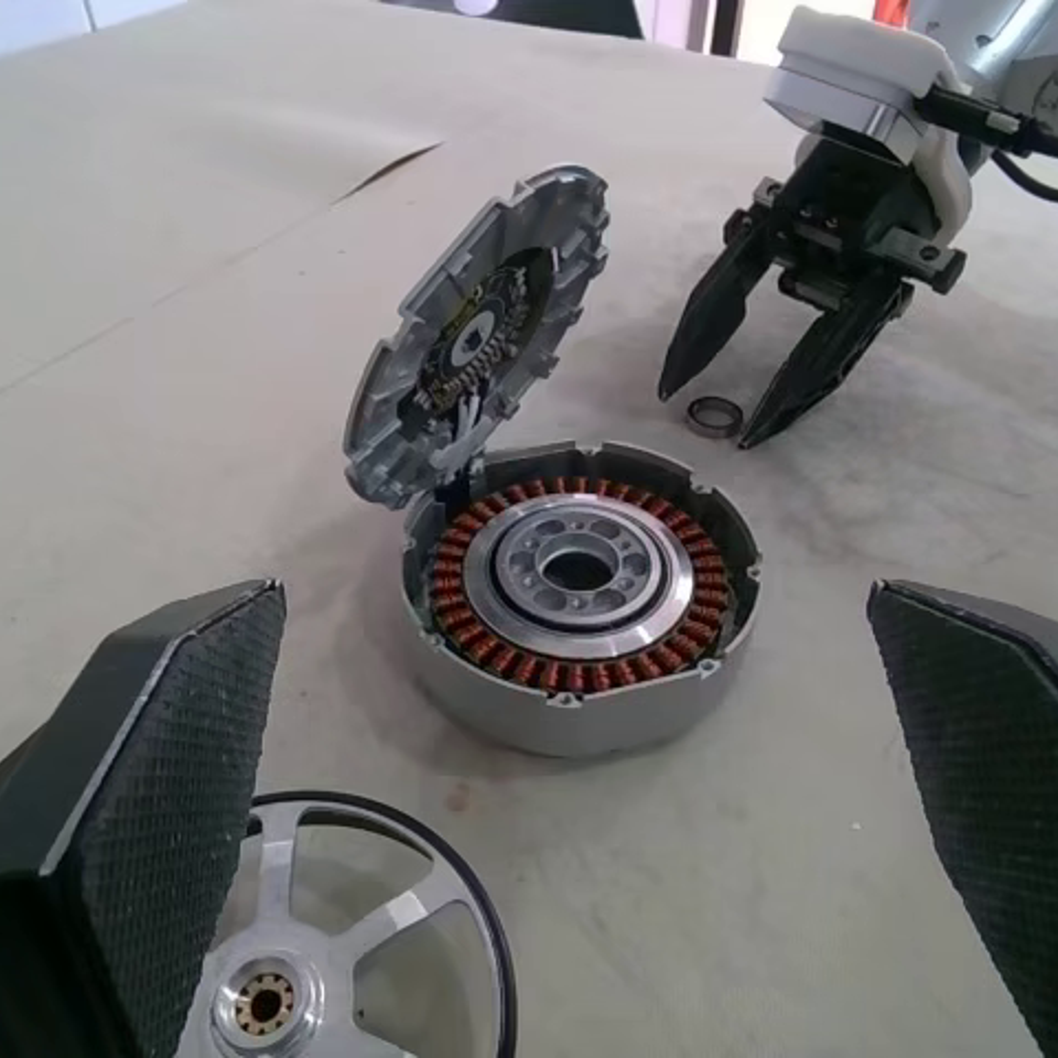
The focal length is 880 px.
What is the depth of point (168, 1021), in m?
0.070
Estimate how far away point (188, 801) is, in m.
0.075
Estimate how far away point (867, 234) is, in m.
0.285
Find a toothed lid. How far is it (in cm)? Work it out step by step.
Position in the image: (488, 318)
Edge pixels: (348, 481), (605, 190)
Span in the image = √((605 - 348)² + (481 - 190)²) = 388 px
True span ≈ 8.8 cm
Distance = focal length · true span / span in the image = 880 · 8.8 / 388 = 20.0 cm
